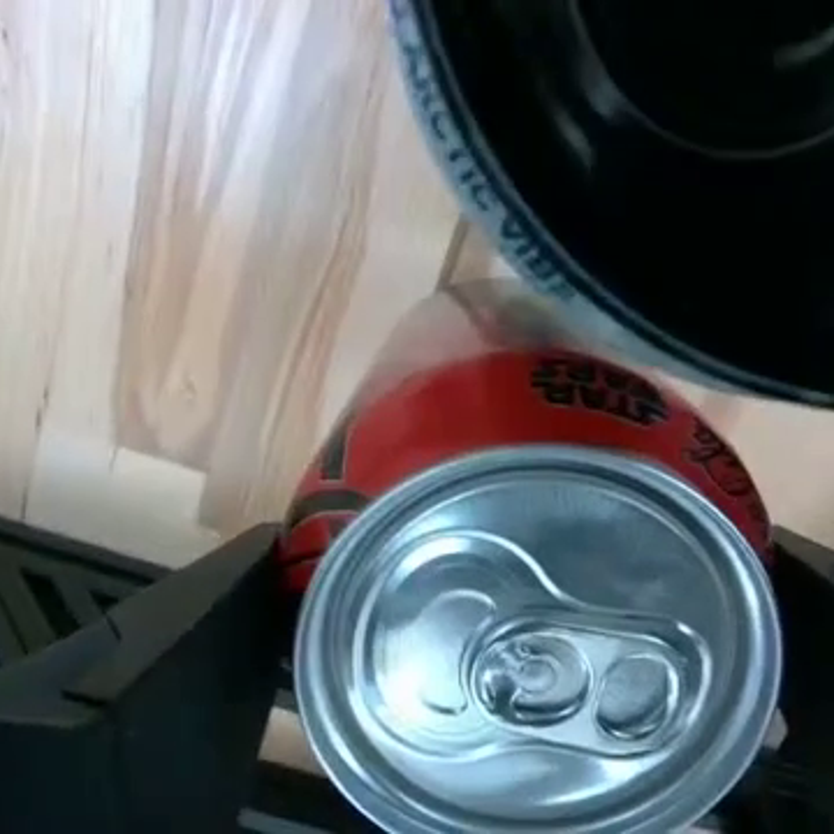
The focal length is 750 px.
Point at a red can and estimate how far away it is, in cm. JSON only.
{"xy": [483, 381], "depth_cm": 8.8}
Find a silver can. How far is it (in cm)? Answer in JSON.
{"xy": [540, 628], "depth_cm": 8.1}
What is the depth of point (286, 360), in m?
0.200
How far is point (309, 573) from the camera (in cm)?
8.6
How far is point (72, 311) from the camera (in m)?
0.198
